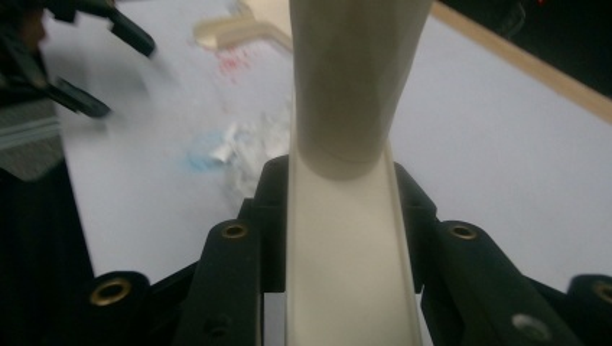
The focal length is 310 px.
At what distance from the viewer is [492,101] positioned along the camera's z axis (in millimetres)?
351

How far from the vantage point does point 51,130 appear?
3.579ft

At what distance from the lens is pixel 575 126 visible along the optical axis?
0.34 metres

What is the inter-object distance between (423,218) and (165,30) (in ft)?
1.29

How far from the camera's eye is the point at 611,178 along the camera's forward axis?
29.2cm

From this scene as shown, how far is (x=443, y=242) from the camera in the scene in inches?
2.69

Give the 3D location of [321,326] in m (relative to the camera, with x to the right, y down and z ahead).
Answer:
(0.003, 0.032, 0.065)

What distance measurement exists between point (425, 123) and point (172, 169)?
0.786 ft

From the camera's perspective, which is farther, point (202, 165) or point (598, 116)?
point (598, 116)

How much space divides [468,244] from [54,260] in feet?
0.83

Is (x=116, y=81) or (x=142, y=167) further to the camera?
(x=116, y=81)

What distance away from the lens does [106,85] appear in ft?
0.98

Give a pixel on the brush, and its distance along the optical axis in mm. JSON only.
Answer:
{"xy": [350, 238], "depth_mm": 76}

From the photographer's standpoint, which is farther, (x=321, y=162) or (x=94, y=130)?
(x=94, y=130)

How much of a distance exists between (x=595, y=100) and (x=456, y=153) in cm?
27.4

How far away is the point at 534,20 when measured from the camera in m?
1.59

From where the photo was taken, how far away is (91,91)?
11.50 inches

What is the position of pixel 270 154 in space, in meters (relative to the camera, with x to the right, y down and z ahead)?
(-0.029, -0.015, 0.266)
